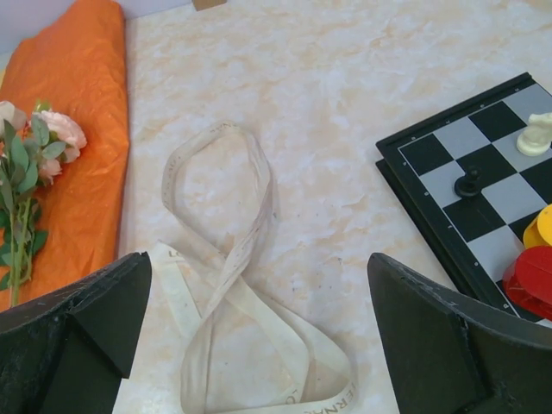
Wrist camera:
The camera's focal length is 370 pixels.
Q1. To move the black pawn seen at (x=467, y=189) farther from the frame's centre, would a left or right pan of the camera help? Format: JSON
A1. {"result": "left"}

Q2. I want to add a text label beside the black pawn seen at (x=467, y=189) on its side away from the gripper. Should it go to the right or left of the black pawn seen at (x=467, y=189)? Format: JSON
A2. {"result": "right"}

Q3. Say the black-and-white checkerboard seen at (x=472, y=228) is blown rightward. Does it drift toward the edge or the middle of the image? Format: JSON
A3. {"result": "the edge"}

